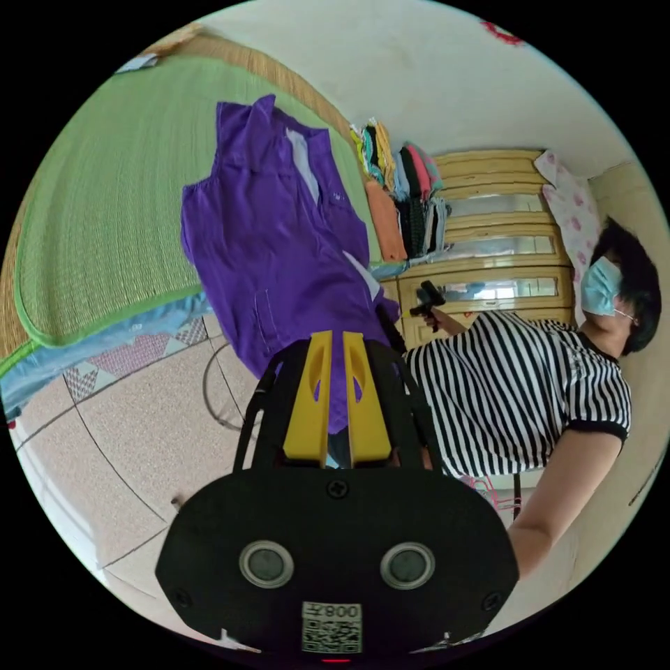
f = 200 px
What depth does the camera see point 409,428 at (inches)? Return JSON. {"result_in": 2.8}
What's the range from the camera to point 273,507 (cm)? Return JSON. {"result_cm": 4.2}
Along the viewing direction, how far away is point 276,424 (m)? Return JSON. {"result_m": 0.071}
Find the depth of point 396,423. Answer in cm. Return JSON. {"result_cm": 7.2}
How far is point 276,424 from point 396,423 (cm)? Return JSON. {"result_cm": 4.7}
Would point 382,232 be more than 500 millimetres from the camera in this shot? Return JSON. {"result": true}
